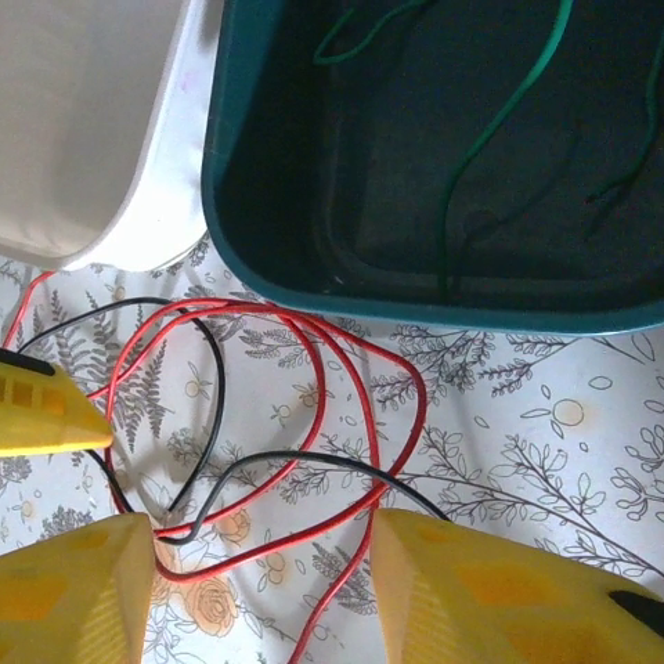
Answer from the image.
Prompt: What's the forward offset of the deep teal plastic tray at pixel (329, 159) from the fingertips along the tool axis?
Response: Close to 16.9 cm.

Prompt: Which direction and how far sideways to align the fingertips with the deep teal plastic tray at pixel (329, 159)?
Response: Just about 3.2 cm right.

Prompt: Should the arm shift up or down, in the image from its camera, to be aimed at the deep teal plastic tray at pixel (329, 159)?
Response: Up, in the image.

